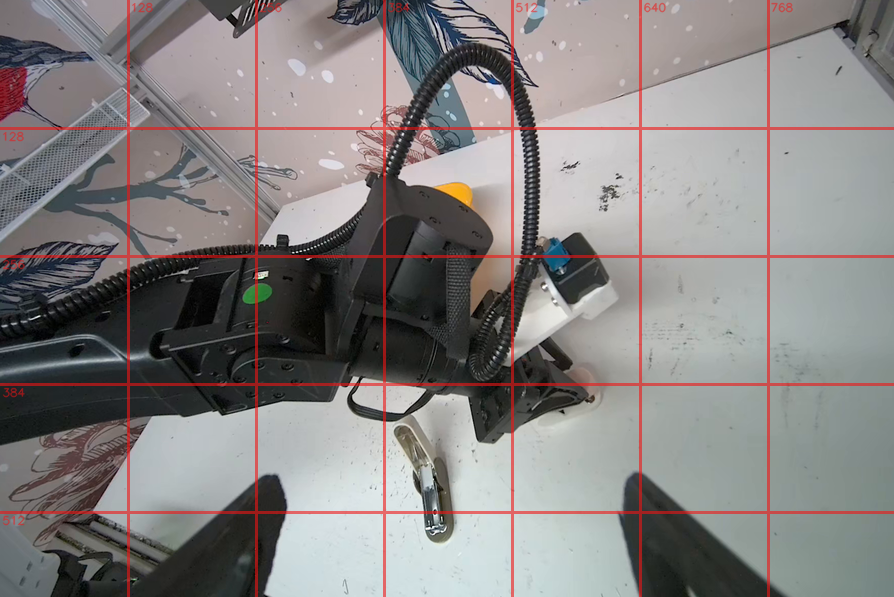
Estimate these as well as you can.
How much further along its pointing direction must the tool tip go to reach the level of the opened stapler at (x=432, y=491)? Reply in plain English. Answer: Around 0.154 meters forward.
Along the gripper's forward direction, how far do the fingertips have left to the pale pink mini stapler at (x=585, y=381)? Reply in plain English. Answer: Approximately 0.182 meters.
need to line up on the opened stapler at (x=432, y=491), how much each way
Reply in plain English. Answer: 0.018 meters to the left and 0.220 meters down.
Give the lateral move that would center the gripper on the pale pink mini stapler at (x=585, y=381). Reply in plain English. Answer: Around 0.124 meters to the right.
